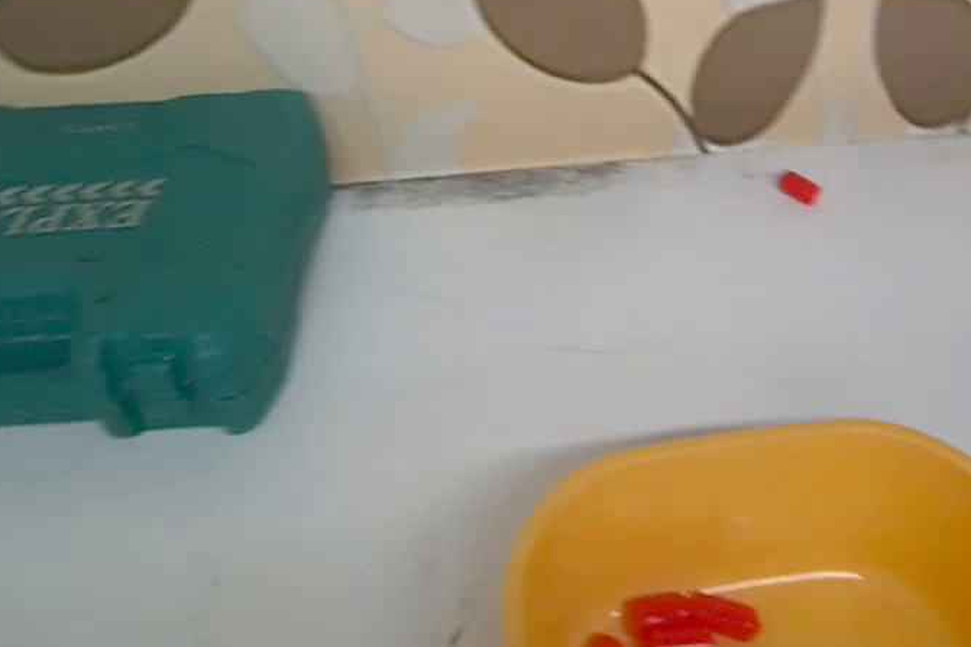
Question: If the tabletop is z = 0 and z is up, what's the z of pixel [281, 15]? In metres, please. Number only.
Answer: 0.090

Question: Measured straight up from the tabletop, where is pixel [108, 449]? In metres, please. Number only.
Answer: 0.000

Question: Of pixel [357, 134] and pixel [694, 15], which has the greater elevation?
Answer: pixel [694, 15]

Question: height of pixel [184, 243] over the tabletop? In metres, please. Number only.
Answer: 0.057

